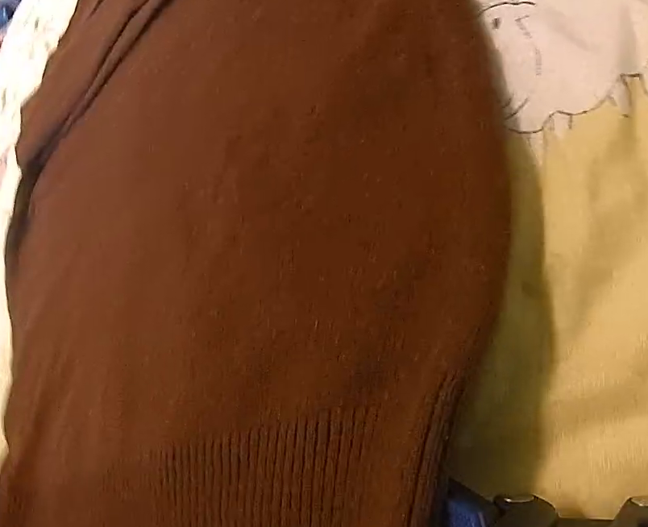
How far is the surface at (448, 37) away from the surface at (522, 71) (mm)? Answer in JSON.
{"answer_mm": 28}
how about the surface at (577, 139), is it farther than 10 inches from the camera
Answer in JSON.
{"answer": false}
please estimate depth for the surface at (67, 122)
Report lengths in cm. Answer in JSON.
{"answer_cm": 42.5}
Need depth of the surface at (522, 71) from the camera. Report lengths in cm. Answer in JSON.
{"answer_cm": 15.6}
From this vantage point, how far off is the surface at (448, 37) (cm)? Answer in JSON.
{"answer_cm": 17.3}
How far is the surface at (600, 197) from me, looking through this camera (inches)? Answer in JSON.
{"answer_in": 5.2}
